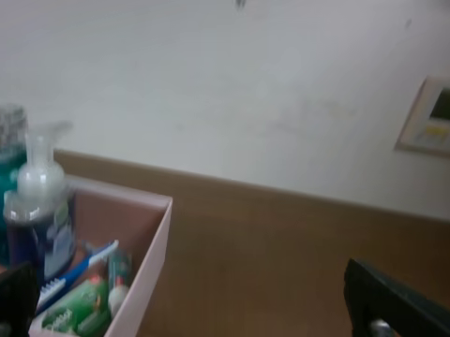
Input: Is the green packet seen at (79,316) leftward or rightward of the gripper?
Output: With the gripper as reference, the green packet seen at (79,316) sits to the left.
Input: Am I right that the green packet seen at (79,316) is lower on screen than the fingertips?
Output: Yes.
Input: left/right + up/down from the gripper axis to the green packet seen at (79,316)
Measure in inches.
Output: To line the gripper up with the green packet seen at (79,316) in its own frame, it should move 3.6 inches to the left and 6.2 inches down.
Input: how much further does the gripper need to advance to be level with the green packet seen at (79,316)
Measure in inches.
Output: In the pointing direction, the distance still to close between the jaws and the green packet seen at (79,316) is 4.5 inches.
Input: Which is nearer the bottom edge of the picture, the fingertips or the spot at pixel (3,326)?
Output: The spot at pixel (3,326) is nearer the bottom of the picture than the fingertips.
